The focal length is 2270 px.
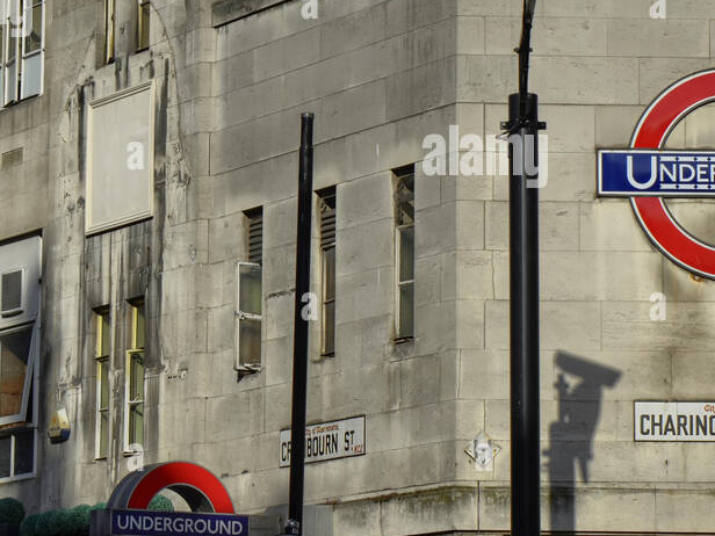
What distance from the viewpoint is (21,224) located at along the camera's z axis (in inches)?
1275

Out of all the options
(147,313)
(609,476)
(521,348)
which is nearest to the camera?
(521,348)

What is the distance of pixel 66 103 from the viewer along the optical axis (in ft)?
104

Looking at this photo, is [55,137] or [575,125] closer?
[575,125]

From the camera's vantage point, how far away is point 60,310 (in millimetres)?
31112

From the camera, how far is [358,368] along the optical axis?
26.0m

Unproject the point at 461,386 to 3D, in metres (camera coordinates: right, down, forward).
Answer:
(1.13, 1.29, 24.61)

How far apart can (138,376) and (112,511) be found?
32.3 feet

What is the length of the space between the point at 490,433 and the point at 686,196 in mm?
3401

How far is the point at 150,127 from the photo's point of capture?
97.2 ft

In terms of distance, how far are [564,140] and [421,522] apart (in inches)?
176

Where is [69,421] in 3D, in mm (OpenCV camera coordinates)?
(-3829, 2043, 30465)

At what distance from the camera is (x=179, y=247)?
28.6m

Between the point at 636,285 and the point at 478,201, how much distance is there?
197 cm

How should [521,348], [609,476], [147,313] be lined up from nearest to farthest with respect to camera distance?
[521,348], [609,476], [147,313]

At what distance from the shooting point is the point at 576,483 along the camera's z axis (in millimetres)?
24393

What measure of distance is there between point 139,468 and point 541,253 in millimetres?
6809

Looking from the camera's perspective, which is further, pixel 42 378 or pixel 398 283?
pixel 42 378

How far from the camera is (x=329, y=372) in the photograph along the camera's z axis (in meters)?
26.4

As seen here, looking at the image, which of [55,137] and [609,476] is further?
[55,137]

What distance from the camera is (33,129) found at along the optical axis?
32364mm

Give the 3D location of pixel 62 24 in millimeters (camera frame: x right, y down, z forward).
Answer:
(-4114, -3393, 31801)

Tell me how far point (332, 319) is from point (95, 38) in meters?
6.67
